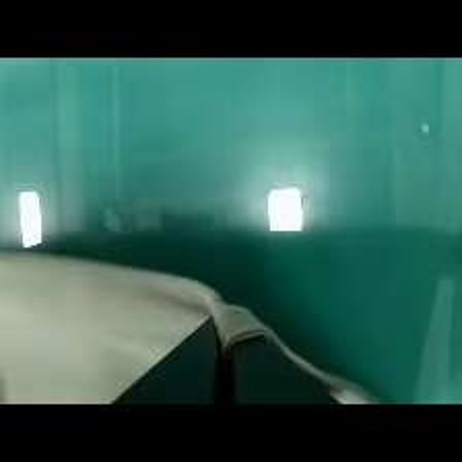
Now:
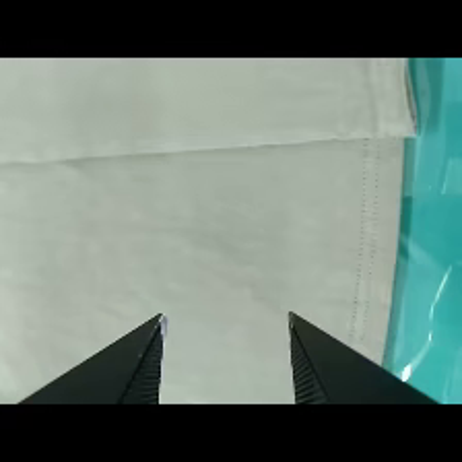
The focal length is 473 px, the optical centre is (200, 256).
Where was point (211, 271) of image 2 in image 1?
hidden
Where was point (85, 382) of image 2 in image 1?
on the gripper
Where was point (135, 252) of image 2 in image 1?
hidden
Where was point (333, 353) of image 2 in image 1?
on the gripper
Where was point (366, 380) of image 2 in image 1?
on the gripper
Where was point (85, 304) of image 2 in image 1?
hidden
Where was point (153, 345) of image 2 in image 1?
on the gripper
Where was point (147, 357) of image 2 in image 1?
on the gripper
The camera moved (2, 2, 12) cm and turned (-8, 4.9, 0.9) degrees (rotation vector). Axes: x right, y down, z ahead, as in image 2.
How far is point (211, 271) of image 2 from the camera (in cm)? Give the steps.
Same point in image 1: hidden, so can't triangulate
Depth ≈ 31.9 cm
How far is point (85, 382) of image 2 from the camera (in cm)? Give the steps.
Same point in image 1: it moves with the camera, so can't triangulate
Depth ≈ 11.5 cm
